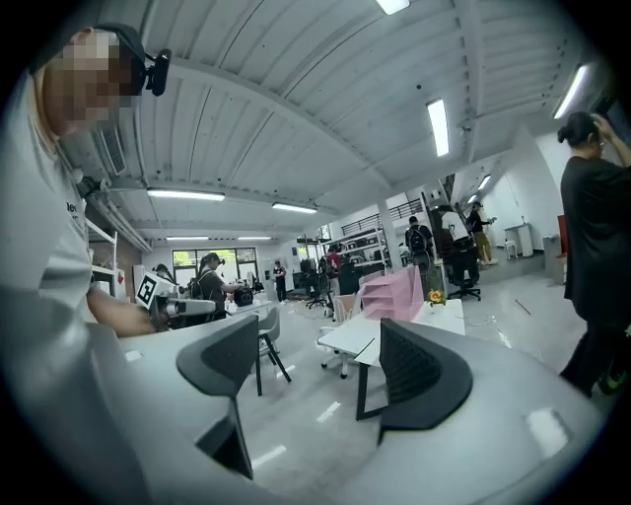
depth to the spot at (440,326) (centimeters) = 55.9
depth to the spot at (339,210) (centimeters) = 485.3
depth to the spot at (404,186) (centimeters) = 343.7
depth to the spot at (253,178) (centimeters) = 248.8
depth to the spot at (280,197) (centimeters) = 341.4
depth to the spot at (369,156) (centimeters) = 239.4
